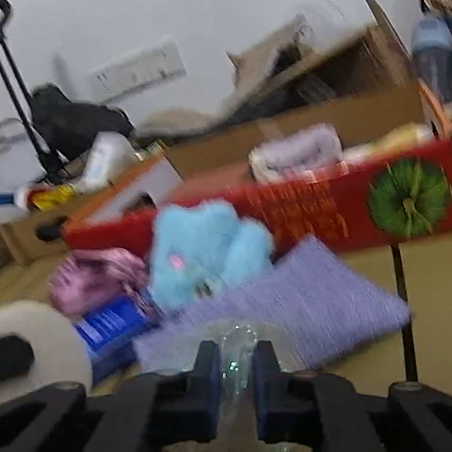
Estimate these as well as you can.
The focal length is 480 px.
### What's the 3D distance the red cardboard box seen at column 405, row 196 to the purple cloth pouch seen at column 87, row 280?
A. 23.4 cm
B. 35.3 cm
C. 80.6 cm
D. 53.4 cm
A.

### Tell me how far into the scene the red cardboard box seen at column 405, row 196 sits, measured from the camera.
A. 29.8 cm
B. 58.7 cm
A.

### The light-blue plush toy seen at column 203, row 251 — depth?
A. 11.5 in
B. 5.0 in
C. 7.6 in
A.

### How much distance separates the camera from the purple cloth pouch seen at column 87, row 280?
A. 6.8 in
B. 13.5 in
B.

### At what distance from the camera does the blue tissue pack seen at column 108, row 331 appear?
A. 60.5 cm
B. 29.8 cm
B.

